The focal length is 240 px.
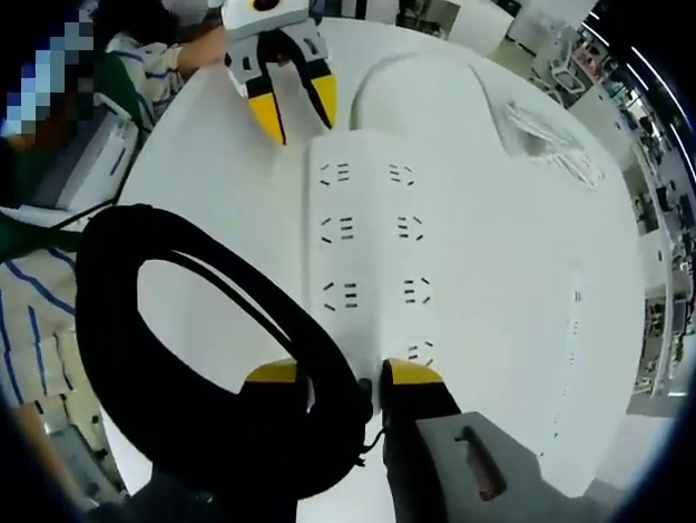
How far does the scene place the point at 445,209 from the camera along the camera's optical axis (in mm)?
203

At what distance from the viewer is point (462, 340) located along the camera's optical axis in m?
0.181

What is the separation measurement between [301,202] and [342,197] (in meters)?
0.038

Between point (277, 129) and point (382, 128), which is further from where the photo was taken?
point (382, 128)

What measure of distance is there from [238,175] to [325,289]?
0.137m

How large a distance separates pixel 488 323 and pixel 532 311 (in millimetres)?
68

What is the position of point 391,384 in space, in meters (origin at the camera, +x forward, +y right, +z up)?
(0.089, 0.018, -0.052)

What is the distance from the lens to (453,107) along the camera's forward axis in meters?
0.236

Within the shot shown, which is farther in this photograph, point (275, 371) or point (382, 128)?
point (382, 128)

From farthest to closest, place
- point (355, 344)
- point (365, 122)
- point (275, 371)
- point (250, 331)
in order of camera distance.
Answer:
point (365, 122) > point (250, 331) > point (355, 344) > point (275, 371)

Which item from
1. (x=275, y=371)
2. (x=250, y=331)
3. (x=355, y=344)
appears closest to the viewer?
(x=275, y=371)

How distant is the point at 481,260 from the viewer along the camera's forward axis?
19.7cm

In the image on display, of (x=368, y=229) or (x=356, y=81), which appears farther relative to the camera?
(x=356, y=81)

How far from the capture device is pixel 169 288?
17.1 cm

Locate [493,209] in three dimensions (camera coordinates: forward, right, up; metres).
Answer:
(0.211, 0.154, 0.055)

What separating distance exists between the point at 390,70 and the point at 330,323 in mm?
322

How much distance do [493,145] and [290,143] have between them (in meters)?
0.244

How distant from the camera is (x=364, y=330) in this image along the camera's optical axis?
0.495 feet

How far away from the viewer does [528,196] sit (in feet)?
0.720

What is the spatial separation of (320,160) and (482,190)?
17.0cm

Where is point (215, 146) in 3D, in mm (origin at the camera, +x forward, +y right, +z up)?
(200, -139, 121)

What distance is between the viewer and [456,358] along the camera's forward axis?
6.98 inches

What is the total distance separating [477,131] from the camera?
0.233 meters
